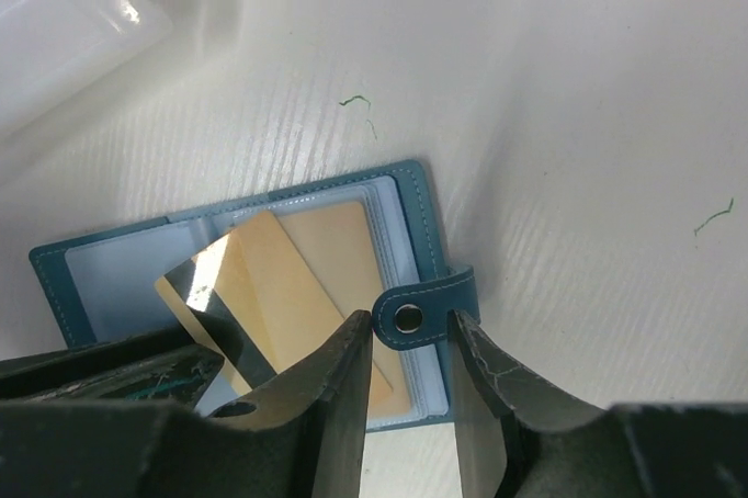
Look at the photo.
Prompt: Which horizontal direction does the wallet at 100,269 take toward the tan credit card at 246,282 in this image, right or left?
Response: right

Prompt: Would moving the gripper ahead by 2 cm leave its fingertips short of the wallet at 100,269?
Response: yes

